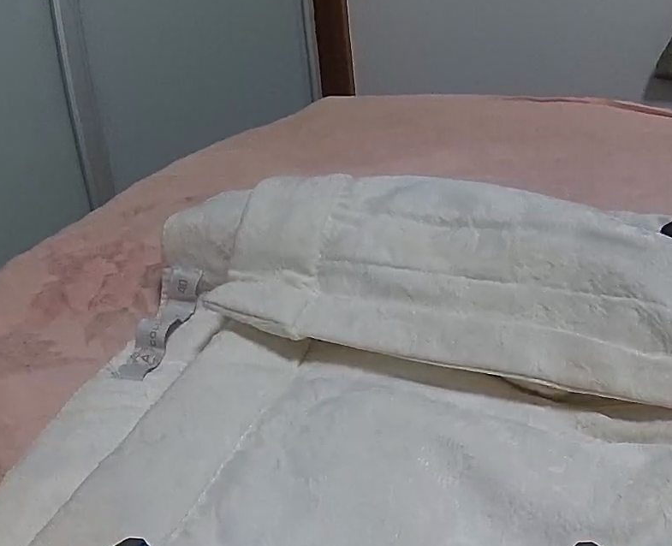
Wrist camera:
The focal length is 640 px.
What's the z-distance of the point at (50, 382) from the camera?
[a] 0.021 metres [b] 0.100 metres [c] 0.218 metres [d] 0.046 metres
[c]
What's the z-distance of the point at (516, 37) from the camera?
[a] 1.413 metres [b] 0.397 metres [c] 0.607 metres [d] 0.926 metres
[a]
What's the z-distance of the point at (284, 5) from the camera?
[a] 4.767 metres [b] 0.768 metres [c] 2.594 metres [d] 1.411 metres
[d]
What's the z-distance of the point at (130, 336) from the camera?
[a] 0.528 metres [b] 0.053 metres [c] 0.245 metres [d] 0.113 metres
[c]
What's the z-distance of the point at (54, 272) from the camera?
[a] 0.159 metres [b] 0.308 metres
[b]
